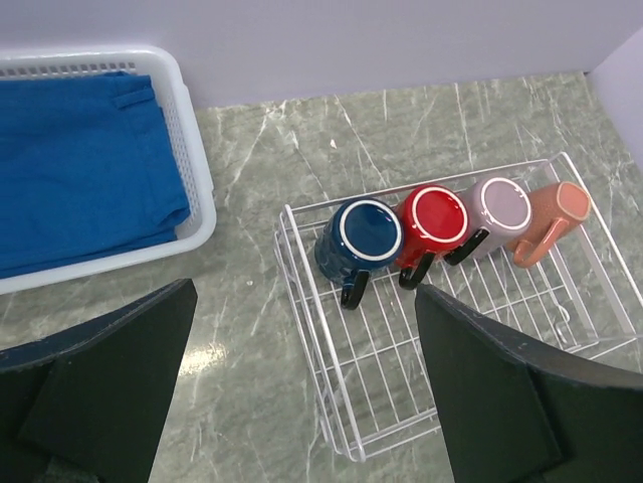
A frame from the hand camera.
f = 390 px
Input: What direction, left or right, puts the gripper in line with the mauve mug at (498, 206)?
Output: That's right.
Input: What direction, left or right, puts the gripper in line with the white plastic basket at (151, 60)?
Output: That's left.
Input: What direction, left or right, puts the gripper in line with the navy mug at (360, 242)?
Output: That's right.
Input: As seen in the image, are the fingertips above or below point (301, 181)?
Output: In the image, the fingertips are below point (301, 181).
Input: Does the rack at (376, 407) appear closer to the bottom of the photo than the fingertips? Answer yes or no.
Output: Yes.
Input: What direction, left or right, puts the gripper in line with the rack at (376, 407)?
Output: That's right.
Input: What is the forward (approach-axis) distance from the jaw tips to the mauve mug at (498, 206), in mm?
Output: Estimated 260 mm.
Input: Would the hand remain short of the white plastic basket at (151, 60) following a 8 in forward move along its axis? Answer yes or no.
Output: Yes
